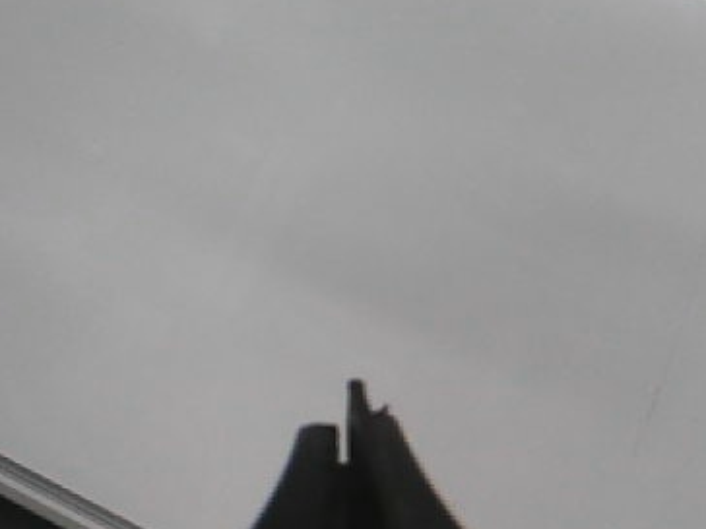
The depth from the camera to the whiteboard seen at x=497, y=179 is 33.8 cm.
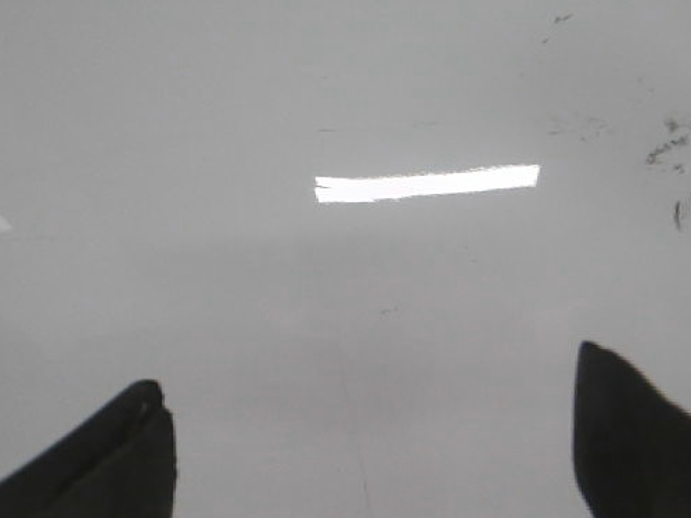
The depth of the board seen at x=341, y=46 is 35.8 cm.
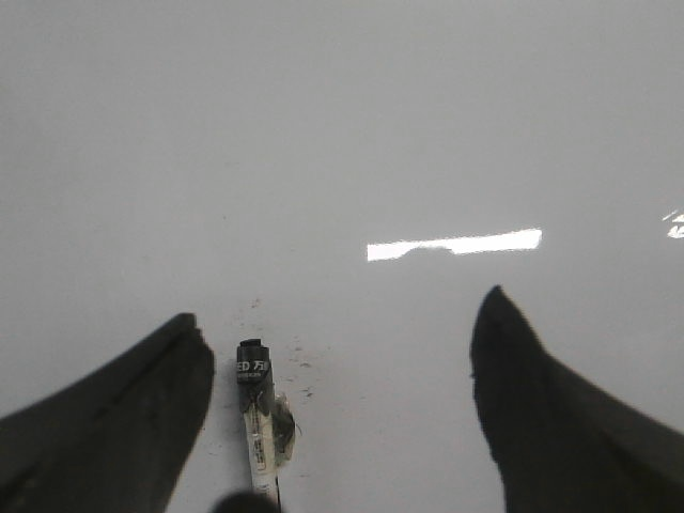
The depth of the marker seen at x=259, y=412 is 30.9 cm.
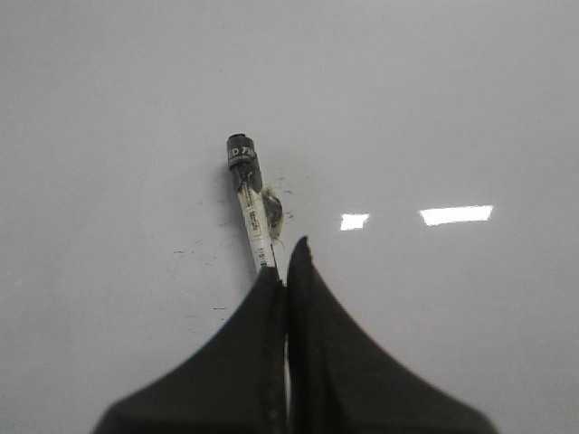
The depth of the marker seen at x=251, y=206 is 30.4 cm.
